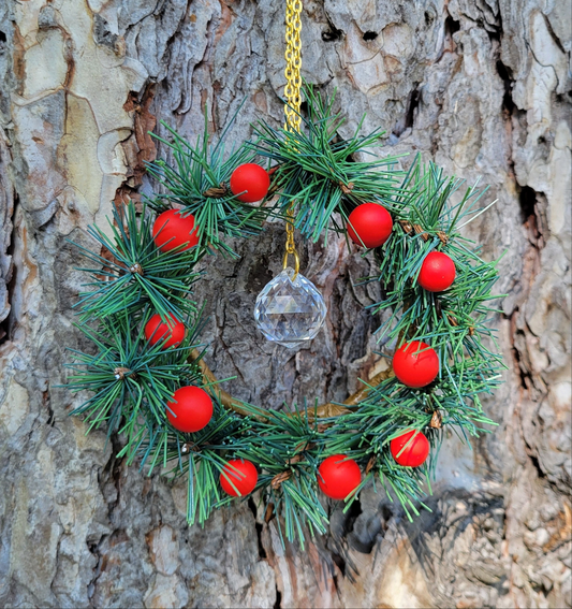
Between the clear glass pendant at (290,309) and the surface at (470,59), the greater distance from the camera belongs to the surface at (470,59).
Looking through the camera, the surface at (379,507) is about 0.429 metres away.
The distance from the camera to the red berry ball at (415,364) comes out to 0.346 metres.
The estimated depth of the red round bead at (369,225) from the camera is 0.339 metres.
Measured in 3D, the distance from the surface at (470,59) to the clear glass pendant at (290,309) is 0.165 metres.
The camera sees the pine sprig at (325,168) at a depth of 0.340 metres.
